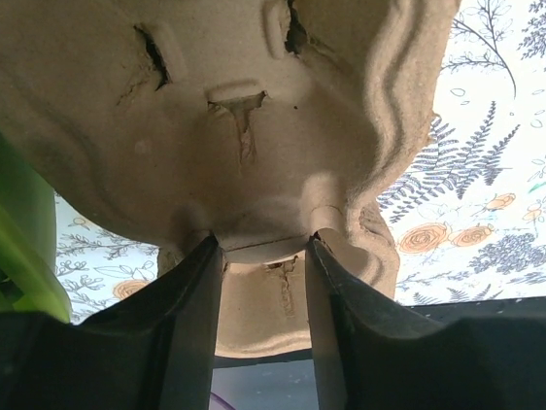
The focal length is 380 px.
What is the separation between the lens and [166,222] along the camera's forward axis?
0.420 ft

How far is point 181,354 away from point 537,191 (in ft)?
0.886

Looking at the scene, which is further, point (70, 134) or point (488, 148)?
point (488, 148)

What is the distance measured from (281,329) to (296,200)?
10.5 cm

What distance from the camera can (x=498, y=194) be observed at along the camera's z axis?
25.3cm

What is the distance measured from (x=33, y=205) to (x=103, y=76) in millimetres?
56

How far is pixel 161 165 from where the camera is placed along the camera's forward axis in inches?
5.17

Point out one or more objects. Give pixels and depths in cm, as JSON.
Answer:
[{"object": "carrier", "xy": [256, 110], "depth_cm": 13.8}]

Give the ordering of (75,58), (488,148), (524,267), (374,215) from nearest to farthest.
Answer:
(75,58), (374,215), (488,148), (524,267)

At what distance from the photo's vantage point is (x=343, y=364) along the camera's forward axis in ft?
0.241

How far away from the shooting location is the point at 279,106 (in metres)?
0.139

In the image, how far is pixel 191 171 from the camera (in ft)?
0.441

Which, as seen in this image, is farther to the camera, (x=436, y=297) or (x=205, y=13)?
(x=436, y=297)

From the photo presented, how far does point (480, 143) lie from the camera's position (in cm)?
21.3

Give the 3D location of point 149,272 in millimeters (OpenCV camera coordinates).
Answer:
(-89, 48, 272)

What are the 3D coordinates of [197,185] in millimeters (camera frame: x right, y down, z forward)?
(-26, -7, 133)

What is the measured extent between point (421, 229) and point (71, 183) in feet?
0.776

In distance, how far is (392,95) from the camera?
9.6 centimetres
